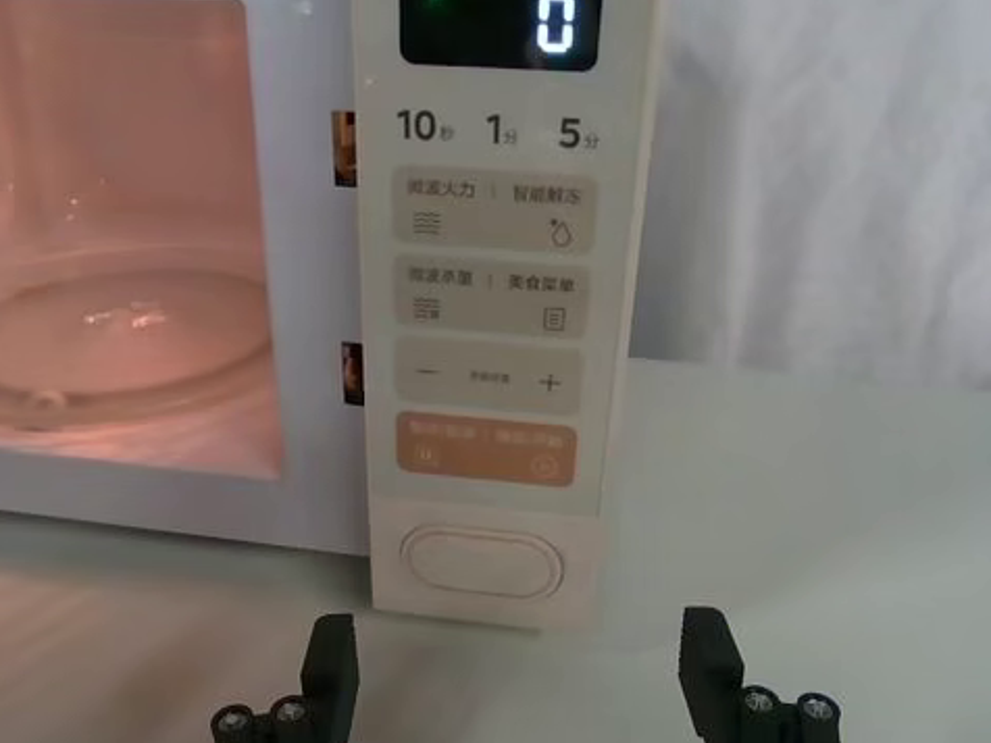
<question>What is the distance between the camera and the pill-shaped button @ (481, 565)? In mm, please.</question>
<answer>288</answer>
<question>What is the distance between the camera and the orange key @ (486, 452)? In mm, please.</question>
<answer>268</answer>
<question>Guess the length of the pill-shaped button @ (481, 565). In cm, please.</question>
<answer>5.8</answer>
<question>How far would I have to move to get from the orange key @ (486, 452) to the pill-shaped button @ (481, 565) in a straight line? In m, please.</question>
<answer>0.046</answer>
